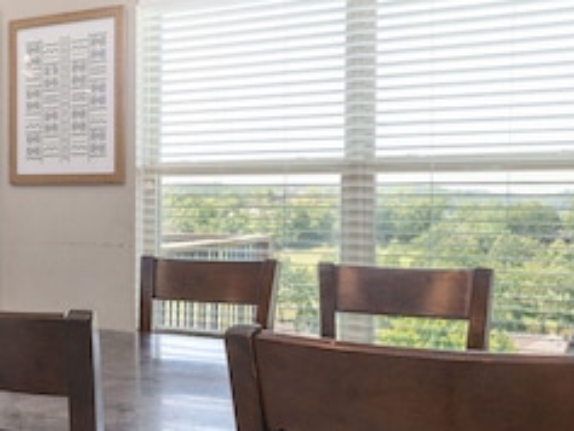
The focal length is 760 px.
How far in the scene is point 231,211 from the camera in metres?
3.13

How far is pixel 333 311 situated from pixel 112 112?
59.7 inches

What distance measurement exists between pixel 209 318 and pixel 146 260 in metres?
0.82

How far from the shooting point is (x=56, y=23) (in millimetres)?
3271

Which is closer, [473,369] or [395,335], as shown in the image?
[473,369]

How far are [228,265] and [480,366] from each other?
141cm

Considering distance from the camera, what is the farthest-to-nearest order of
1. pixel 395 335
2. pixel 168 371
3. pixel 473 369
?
pixel 395 335
pixel 168 371
pixel 473 369

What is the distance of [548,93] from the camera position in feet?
9.28

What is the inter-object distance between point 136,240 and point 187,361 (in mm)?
1450

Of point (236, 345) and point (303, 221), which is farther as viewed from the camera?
point (303, 221)

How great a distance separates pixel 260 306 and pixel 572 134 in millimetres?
1262

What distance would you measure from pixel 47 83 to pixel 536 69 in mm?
1923

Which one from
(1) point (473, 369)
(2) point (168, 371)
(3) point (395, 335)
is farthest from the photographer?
(3) point (395, 335)

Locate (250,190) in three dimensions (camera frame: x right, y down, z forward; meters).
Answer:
(-0.16, -0.10, 3.11)

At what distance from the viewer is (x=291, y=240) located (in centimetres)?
306

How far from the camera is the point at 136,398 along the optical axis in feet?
4.88

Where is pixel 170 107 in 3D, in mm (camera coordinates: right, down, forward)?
(-491, -452, 3181)

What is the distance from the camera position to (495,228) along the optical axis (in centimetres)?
288

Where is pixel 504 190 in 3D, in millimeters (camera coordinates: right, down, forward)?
(706, -87, 2873)

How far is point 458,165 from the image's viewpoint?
290 centimetres

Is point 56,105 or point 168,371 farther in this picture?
point 56,105

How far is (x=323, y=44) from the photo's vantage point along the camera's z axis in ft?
9.87

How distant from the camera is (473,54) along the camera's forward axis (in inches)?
114
